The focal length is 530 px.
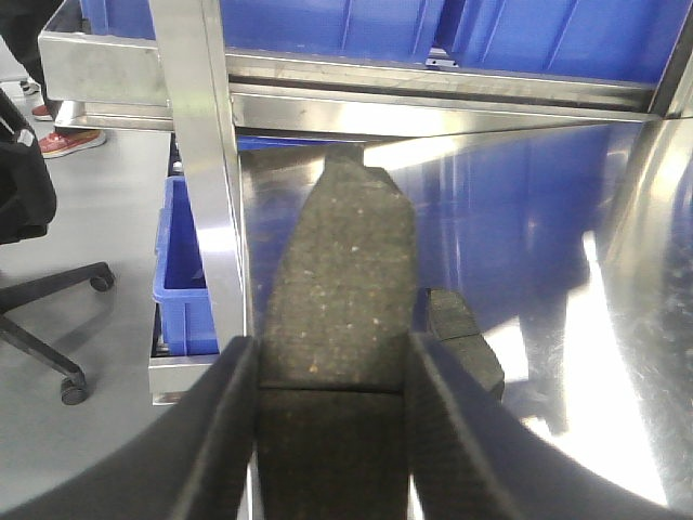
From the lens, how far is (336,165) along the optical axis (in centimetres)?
12.9

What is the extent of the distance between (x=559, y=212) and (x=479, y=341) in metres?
0.213

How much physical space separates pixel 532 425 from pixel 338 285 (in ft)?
0.957

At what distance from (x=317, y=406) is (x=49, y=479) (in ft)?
4.040

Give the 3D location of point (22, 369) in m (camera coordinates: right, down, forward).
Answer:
(-0.752, 0.323, 1.300)

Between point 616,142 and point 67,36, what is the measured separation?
63.1 cm

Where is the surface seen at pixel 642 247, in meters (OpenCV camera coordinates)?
(0.281, 0.010, 0.491)

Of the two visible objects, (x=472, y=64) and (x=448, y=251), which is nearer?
(x=448, y=251)

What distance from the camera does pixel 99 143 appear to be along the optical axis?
2157mm

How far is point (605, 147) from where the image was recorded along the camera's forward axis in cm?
64.2

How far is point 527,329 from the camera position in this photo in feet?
1.348

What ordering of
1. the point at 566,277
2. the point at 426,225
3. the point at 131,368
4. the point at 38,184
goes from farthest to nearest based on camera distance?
the point at 131,368 > the point at 38,184 > the point at 426,225 > the point at 566,277

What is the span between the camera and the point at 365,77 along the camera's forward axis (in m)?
0.642

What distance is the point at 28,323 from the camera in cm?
141.2

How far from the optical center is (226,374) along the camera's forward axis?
0.315 feet

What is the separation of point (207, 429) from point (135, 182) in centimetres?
200.8

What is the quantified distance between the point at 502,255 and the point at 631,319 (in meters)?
0.111

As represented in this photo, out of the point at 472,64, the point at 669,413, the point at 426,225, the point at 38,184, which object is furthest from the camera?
the point at 38,184

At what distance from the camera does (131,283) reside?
60.51 inches

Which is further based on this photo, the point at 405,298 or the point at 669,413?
the point at 669,413

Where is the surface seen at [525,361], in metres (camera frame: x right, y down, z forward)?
(0.138, 0.090, 0.387)

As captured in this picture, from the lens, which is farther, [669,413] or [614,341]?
[614,341]

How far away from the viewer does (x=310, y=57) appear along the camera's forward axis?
629mm
